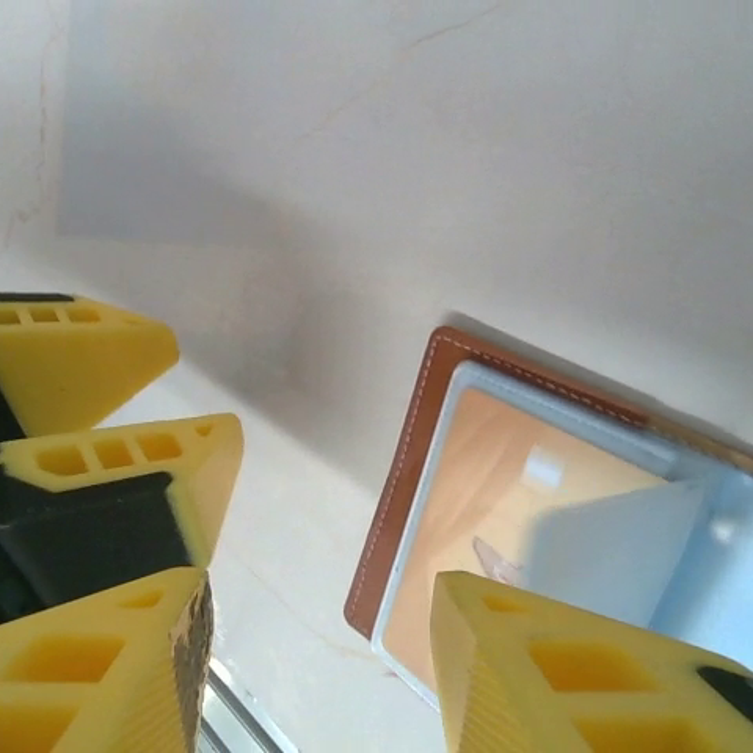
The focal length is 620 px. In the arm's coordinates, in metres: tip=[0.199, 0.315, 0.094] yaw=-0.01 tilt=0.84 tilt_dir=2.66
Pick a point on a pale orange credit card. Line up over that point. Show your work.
Pale orange credit card: at (474, 494)
Where the gripper would land: (537, 495)
Gap right in the picture ≈ -0.017 m
Gap up in the picture ≈ -0.004 m
Picture right, in the arm's axes = (cos(yaw), sin(yaw)) = (cos(-0.01), sin(-0.01)) = (1.000, -0.010)
Picture up, in the arm's axes = (-sin(yaw), cos(yaw)) = (0.010, 1.000)
Move = gap right × picture right + gap up × picture up = -0.017 × (1.000, -0.010) + (-0.004) × (0.010, 1.000) = (-0.017, -0.004) m
Goal = tip + move = (0.199, 0.315) + (-0.017, -0.004) = (0.182, 0.311) m
Distance to move = √((-0.017)² + (-0.004)²) = 0.017 m
Lined up already (within 0.02 m)? 0.017 < 0.02, so yes
